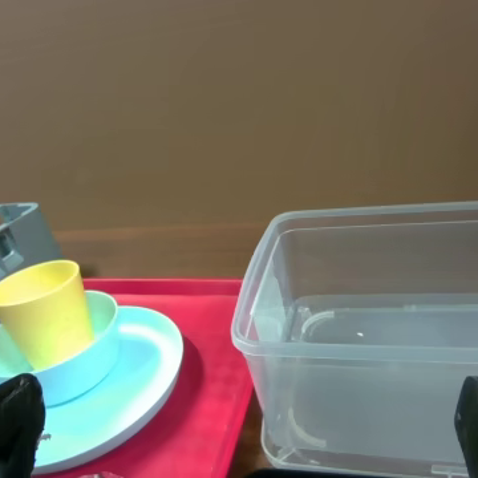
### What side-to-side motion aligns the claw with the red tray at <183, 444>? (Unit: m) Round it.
That's 0.05 m to the left.

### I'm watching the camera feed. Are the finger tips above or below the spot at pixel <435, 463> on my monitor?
The finger tips appear above the spot at pixel <435, 463> in the image.

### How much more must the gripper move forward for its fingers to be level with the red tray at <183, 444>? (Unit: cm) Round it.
Approx. 14 cm.

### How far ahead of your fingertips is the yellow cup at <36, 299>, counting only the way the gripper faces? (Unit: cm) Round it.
Still 21 cm.

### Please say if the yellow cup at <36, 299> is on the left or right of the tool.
Confirmed: left.

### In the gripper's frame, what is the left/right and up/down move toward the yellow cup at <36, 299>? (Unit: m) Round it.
It's 0.17 m to the left and 0.11 m down.

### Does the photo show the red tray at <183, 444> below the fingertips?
Yes.

